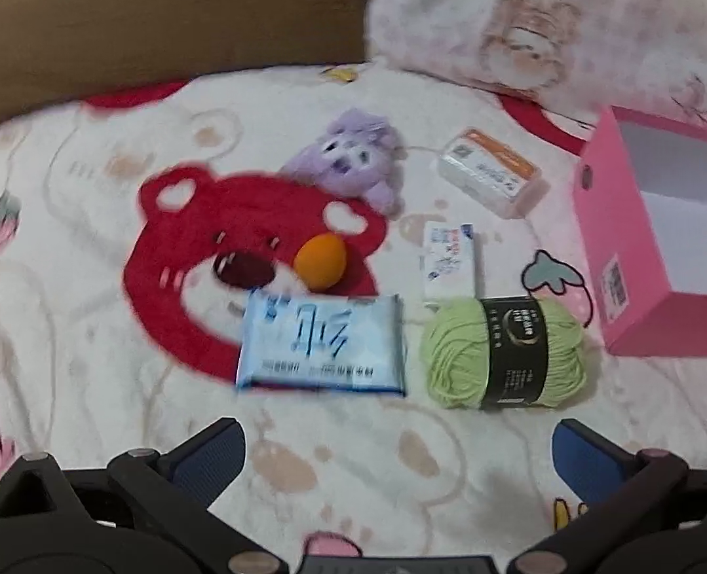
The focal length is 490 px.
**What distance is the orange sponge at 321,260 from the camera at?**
387 millimetres.

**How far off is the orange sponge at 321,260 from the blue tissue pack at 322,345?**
70 millimetres.

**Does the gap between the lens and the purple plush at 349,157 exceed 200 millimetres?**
Yes.

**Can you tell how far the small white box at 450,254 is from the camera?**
405 millimetres.

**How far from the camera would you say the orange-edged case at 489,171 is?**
435 millimetres.

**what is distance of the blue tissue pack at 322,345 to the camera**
358 millimetres.

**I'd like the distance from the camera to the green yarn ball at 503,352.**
306 millimetres.

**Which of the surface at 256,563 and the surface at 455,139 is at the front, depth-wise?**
The surface at 256,563.

